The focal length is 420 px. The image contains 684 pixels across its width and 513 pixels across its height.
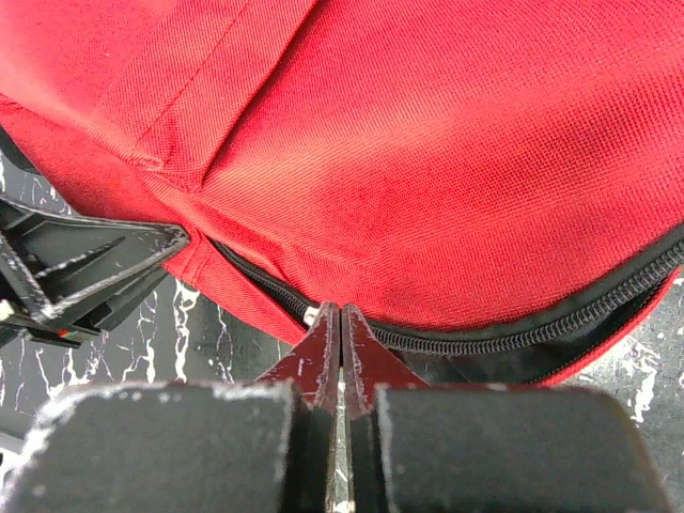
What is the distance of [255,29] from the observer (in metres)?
0.172

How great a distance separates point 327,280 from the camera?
0.191m

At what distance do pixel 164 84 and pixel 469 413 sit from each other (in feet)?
0.624

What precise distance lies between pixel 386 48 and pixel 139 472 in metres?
0.159

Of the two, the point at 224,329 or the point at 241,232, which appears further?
the point at 224,329

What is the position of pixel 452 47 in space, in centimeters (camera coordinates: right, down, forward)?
(3.6, -7.3, 14.2)

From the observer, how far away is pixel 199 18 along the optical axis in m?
0.175

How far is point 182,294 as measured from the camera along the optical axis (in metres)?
0.322

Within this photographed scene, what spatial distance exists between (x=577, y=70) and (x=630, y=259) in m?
0.068

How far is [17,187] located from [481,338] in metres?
0.474

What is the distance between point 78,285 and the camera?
23.2 cm

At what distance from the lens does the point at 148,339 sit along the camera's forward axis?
1.105 ft

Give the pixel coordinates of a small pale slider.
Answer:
[311,315]

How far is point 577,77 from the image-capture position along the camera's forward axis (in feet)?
0.401

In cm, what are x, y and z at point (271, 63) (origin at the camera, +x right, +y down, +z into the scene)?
(-3.1, -8.2, 17.2)

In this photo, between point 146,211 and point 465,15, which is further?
point 146,211

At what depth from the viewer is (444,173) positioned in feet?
0.481

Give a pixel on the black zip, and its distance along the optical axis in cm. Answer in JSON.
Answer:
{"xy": [503, 333], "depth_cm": 17.0}

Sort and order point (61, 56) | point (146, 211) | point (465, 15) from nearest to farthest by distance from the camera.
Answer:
point (465, 15), point (61, 56), point (146, 211)
